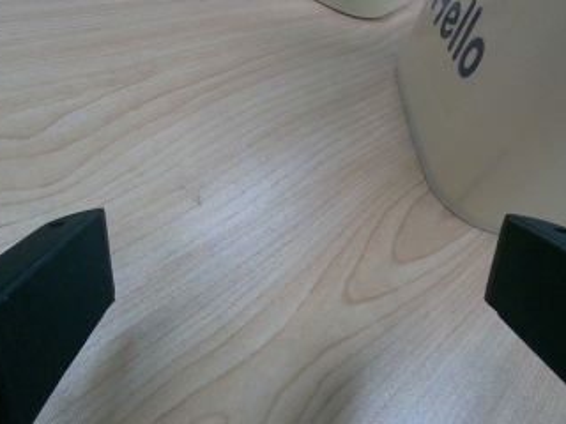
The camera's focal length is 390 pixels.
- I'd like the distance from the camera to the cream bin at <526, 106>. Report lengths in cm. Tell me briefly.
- The distance from the camera to the cream bin at <526, 106> is 14.6 cm.
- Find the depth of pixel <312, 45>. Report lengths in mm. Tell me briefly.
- From where the picture was taken, pixel <312, 45> is about 231 mm away.
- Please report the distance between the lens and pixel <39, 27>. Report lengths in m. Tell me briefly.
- Along the camera's viewing axis, pixel <39, 27> is 0.176 m out.
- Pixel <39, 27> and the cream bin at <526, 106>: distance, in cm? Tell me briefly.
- A straight line from pixel <39, 27> to the cream bin at <526, 106> would be 21.3 cm long.
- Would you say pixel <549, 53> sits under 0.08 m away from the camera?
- Nope.
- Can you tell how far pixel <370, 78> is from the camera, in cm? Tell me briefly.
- The camera sees pixel <370, 78> at a depth of 22.4 cm.
